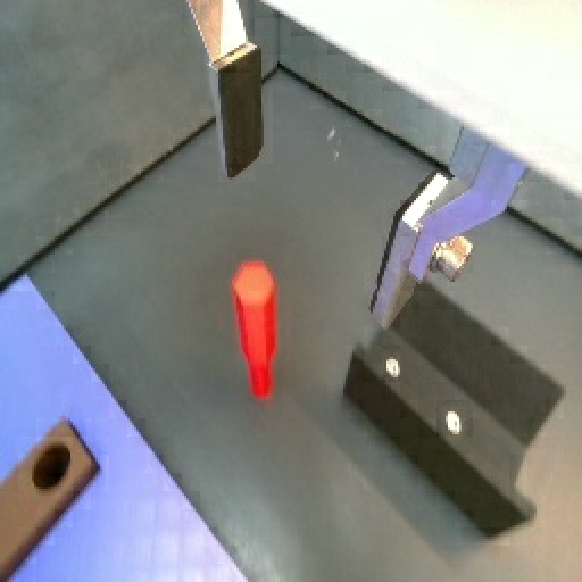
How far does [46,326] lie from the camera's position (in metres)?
0.235

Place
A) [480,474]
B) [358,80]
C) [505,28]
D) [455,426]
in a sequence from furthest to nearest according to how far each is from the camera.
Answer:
[358,80], [455,426], [480,474], [505,28]

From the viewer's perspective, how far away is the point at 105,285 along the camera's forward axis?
0.317 metres

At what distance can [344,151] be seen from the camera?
1.324 ft

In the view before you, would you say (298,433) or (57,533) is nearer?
(57,533)

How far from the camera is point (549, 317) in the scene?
0.305 meters

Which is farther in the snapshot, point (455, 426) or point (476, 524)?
point (455, 426)

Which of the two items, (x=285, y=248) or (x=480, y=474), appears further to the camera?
(x=285, y=248)

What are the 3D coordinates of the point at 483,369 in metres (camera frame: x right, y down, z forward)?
(0.145, 0.042, 0.258)

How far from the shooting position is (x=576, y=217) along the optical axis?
329 mm

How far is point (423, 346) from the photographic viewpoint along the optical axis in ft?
0.912

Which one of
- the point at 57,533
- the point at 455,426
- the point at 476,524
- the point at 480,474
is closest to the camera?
the point at 57,533

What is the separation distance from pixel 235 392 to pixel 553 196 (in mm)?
327

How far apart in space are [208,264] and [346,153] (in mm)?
187

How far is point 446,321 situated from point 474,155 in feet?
0.640

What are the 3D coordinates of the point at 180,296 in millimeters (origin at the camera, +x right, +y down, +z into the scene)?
(-91, 2, 312)

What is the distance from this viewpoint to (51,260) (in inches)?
12.97

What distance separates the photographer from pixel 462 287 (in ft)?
1.047

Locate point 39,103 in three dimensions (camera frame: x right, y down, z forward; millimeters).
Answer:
(-224, -131, 323)

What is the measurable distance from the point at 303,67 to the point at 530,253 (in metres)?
0.311

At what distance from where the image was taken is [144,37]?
14.67 inches

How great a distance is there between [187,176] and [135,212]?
62mm

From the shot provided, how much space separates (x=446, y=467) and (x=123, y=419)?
198 millimetres
